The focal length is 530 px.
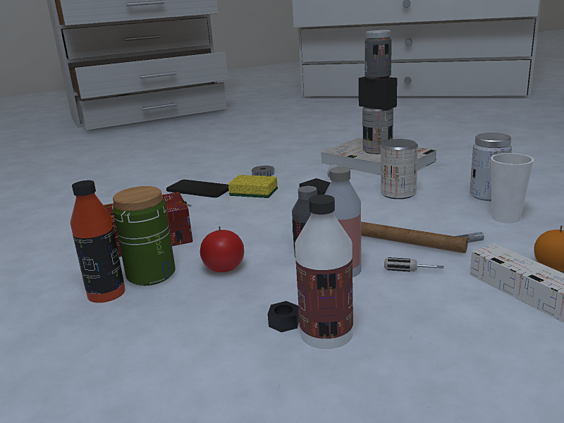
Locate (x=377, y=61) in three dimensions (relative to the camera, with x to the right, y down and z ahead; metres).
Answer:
(0.219, -0.343, 1.222)

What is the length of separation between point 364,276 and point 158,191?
338 mm

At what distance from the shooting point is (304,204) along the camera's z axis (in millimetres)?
839

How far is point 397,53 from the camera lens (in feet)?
6.643

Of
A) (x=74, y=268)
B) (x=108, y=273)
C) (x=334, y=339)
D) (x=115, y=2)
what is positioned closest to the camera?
(x=334, y=339)

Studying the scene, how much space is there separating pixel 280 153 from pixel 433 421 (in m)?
1.023

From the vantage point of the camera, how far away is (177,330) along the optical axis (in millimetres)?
709

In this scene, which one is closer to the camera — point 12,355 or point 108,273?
point 12,355

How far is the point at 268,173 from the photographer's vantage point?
1286 mm

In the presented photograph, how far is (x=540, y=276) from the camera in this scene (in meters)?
0.703

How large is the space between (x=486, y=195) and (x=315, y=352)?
579mm

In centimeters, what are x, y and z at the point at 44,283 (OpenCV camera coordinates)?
(-38.0, 11.6, 85.5)

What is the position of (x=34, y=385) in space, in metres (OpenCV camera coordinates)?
(-0.289, 0.203, 0.624)

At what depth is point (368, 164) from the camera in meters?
1.263

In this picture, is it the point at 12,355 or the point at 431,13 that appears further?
the point at 431,13

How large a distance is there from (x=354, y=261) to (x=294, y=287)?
98 millimetres

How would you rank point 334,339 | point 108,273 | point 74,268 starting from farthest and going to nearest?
point 74,268
point 108,273
point 334,339

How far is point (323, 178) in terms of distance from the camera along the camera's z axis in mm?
1255

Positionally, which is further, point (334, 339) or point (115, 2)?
point (115, 2)

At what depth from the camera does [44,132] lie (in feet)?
6.322

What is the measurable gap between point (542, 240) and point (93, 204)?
2.128ft

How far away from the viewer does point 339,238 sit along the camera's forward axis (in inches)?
24.11

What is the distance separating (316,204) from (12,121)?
1951 millimetres
